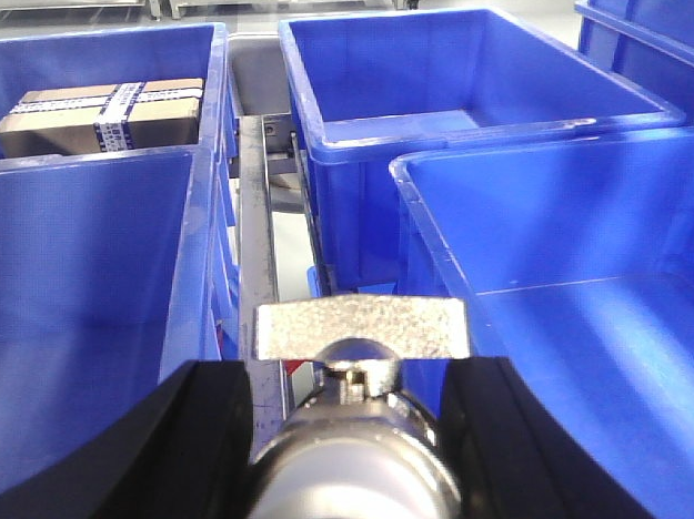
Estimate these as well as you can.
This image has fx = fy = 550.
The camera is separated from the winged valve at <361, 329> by 0.120 metres.
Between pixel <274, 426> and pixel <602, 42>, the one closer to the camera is pixel <274, 426>.
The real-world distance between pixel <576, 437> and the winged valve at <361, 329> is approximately 0.355 metres.
